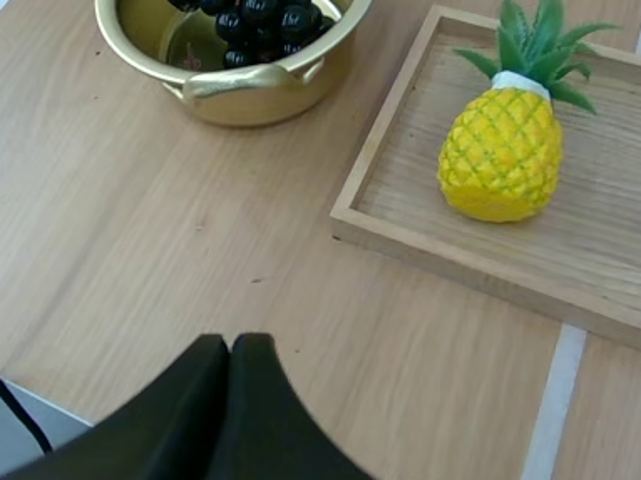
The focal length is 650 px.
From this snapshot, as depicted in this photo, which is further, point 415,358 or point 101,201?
point 101,201

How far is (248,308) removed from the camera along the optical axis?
0.353 meters

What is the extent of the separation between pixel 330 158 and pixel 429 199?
0.067 metres

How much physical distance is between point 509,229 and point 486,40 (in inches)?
5.03

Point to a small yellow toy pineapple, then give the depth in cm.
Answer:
[502,136], 30.4 cm

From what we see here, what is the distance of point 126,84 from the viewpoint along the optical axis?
0.428m

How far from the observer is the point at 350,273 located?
35.5cm

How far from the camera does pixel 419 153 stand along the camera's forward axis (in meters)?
0.372

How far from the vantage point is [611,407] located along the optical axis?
0.314 meters

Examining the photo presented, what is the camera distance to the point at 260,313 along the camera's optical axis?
351mm

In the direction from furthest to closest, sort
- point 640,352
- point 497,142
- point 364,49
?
point 364,49, point 640,352, point 497,142

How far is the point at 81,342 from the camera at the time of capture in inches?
13.94

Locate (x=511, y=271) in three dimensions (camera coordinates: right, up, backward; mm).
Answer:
(93, -15, -322)

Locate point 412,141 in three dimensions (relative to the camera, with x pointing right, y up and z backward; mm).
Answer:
(53, 58, -376)

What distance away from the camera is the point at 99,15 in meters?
0.361

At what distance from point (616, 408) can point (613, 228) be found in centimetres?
9.1

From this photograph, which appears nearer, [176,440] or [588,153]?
[176,440]

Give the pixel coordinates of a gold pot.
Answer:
(251, 99)

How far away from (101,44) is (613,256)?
0.357 meters
